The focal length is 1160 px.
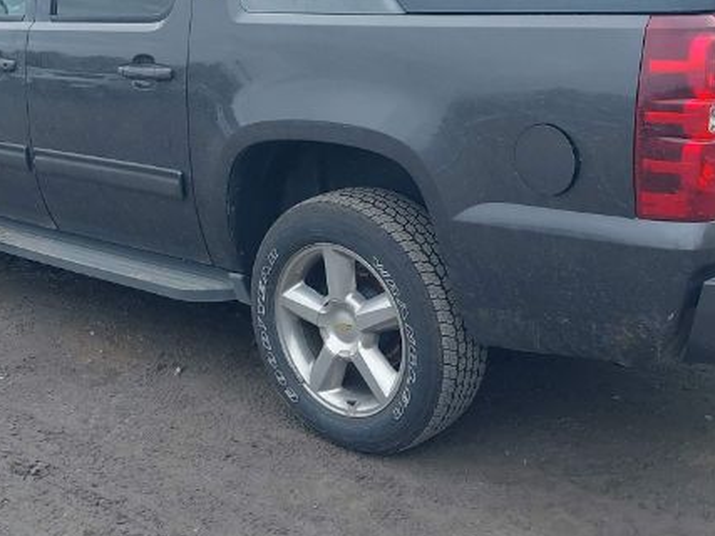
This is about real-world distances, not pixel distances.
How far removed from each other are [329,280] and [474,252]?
62 centimetres

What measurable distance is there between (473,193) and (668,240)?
1.87 ft

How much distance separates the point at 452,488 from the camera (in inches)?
141

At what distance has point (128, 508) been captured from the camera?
3516 mm

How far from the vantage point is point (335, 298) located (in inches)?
146

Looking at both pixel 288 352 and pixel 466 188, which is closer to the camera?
pixel 466 188

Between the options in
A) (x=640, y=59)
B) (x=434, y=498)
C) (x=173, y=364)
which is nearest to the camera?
(x=640, y=59)

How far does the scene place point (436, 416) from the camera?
3.56 m

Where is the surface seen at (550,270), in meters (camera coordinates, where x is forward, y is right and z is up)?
(3.13, 0.52, -0.01)

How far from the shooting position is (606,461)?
12.3 feet

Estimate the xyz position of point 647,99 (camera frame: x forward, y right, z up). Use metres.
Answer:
(2.84, 0.72, 0.42)

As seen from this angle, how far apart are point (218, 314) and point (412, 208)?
183 cm

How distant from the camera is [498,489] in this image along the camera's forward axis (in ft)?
11.7

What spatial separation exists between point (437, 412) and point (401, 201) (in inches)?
25.7

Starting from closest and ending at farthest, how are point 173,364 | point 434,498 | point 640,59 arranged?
1. point 640,59
2. point 434,498
3. point 173,364

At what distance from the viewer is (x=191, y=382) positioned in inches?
174

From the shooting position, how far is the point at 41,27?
4.46 meters

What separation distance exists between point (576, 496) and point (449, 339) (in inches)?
24.3

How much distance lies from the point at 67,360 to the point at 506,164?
2279 mm

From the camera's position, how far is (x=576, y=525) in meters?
3.37

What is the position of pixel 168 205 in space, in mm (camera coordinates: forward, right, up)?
(4154, -678, 226)

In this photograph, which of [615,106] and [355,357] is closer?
[615,106]

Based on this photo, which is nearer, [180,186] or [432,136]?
[432,136]
